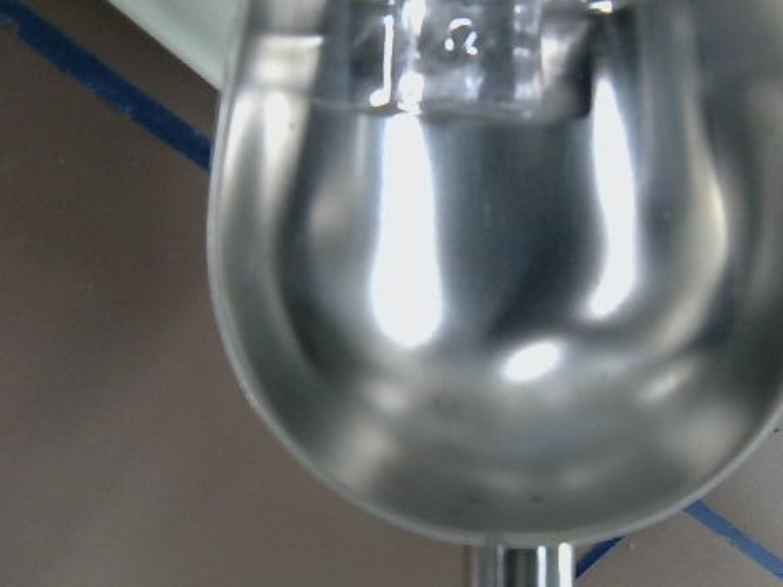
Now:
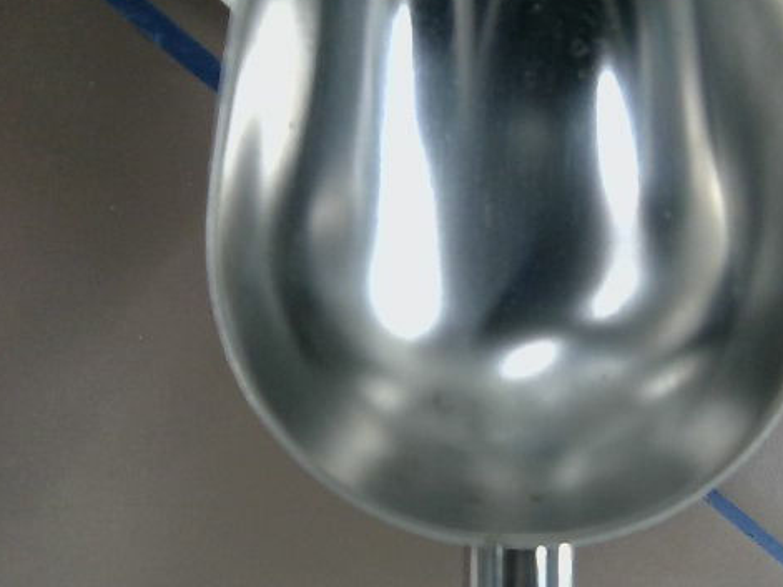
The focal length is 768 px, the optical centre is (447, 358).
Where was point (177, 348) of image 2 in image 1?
[167, 425]
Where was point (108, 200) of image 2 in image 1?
[86, 278]
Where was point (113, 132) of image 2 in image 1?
[88, 209]
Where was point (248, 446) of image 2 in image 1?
[248, 521]
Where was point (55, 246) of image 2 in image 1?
[33, 330]
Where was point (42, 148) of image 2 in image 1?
[14, 230]
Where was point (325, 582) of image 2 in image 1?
out of view
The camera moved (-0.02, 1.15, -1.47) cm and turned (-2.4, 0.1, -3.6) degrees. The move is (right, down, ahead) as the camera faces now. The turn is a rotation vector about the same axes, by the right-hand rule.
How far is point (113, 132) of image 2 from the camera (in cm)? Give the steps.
Match in image 1: (88, 209)
Lens distortion: small
With the camera's turn undone = (88, 209) rotated by (2.4, -0.1, 3.6) degrees = (94, 153)
Shift in y = 153 - 132 = 21 px
Pixels from centre = 153 - 358 = -205 px
Depth = (focal length · move down - pixels from centre · move ahead) / shift = (768 · 1.15 - (-205) · (-1.47)) / 21 = (883.2 - 301.35) / 21 = 581.85 / 21 = 27.7 cm
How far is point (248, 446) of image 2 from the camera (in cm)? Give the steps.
Match in image 1: (248, 521)
Lens distortion: small
With the camera's turn undone = (248, 521) rotated by (2.4, -0.1, 3.6) degrees = (239, 475)
Shift in y = 475 - 446 = 29 px
Pixels from centre = 475 - 358 = 117 px
Depth = (focal length · move down - pixels from centre · move ahead) / shift = (768 · 1.15 - 117 · (-1.47)) / 29 = (883.2 - (-171.99)) / 29 = 1055.19 / 29 = 36.4 cm
